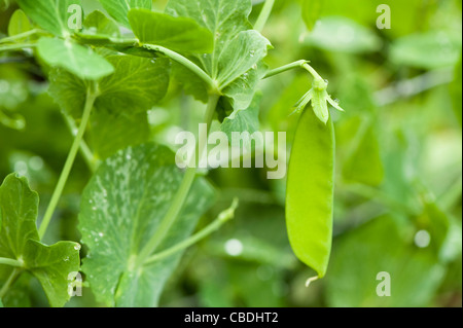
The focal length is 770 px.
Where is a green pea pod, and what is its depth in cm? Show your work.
Location: (311, 192)
Edges: (311, 112), (319, 277)
Size in the image = √((319 − 311)² + (277 − 112)²) = 165 px
True size ≈ 6.8 cm
Depth = focal length × true size / size in the image = 770 × 6.8 / 165 = 31.7 cm
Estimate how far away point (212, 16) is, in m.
0.320
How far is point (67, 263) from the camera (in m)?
0.309
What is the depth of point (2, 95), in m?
0.450
